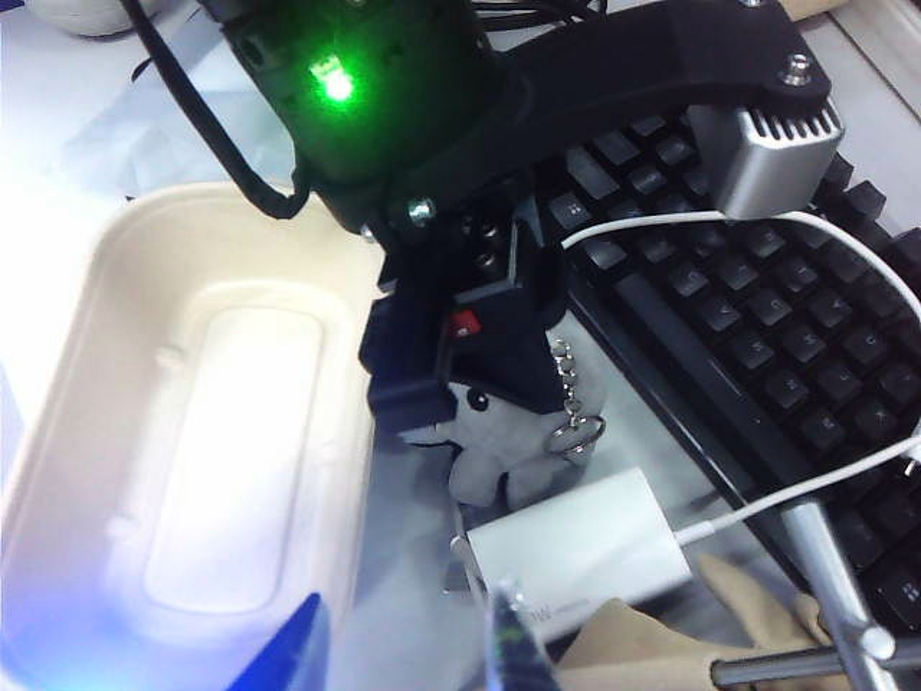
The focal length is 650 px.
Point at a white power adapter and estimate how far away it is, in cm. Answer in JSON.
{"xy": [576, 554], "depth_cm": 22.3}
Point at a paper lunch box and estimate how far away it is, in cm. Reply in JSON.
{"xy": [102, 475], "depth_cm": 24.6}
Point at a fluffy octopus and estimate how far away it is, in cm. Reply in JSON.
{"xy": [508, 439], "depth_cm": 23.5}
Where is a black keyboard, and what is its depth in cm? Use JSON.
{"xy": [749, 333], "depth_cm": 26.3}
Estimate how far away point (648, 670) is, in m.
0.157
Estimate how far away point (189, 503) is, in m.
0.253
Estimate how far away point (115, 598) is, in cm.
23.6
